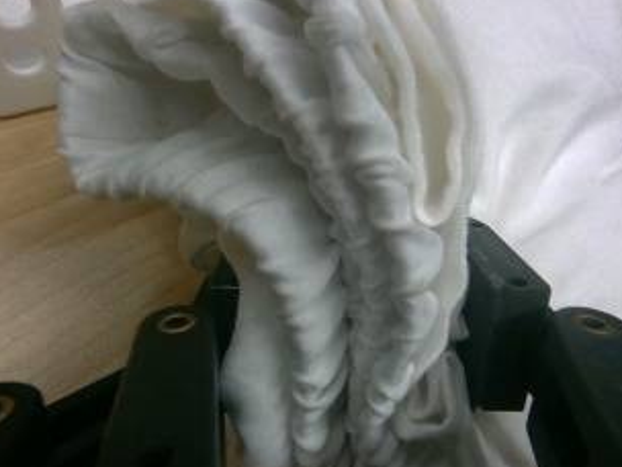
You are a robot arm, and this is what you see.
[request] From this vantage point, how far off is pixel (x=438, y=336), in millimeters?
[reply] 74 millimeters
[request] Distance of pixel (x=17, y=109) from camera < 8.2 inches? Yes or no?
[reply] yes
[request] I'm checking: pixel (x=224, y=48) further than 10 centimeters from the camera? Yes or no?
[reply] no
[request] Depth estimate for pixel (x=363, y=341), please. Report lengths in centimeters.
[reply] 7.7 centimeters
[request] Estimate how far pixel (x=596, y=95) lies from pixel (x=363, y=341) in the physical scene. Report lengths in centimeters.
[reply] 10.7 centimeters
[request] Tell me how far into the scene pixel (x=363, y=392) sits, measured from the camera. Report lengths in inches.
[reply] 3.1 inches
